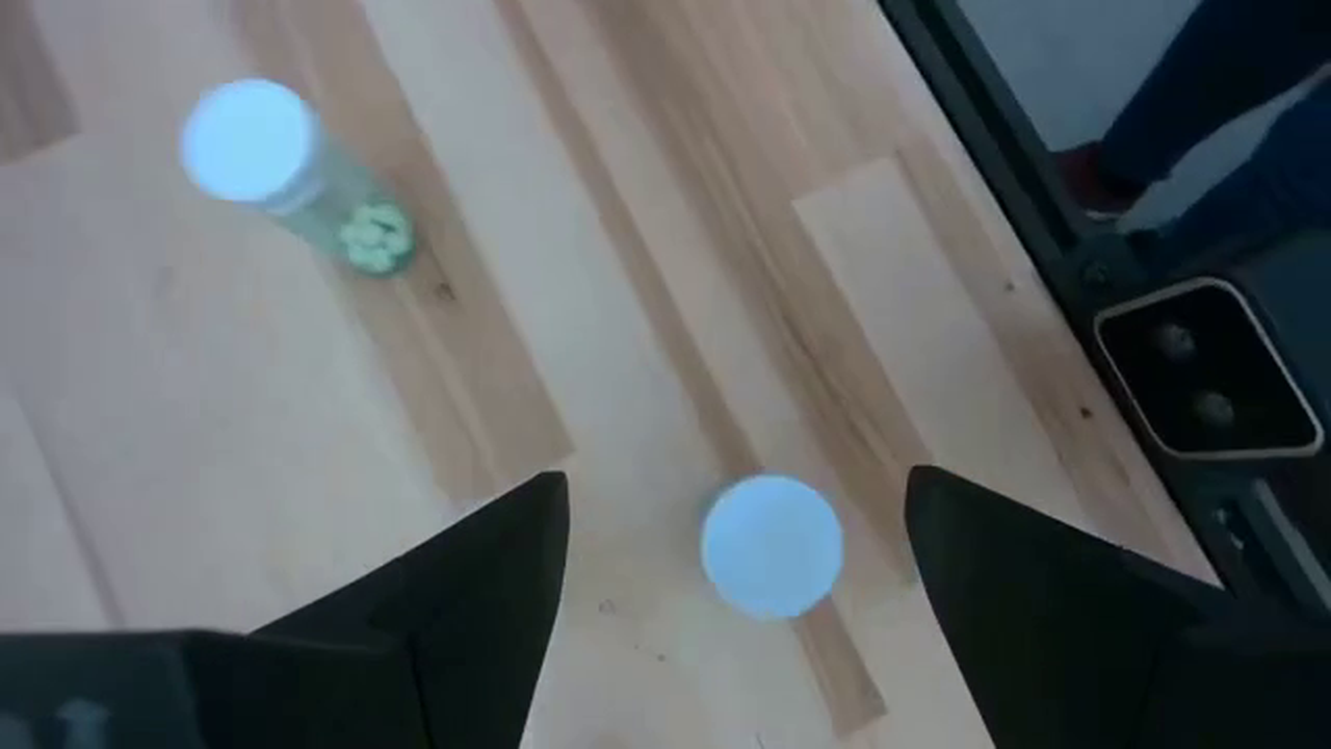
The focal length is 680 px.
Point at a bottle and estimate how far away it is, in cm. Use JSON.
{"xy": [265, 163], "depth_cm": 13.5}
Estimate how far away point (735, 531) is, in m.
0.125
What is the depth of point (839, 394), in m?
0.191
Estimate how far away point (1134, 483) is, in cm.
18.8
